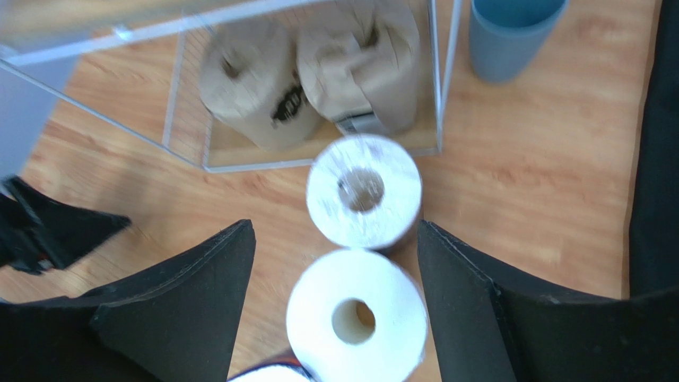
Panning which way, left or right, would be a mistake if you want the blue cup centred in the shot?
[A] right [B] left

[B]

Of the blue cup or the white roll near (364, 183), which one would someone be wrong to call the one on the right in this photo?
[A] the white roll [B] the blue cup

[A]

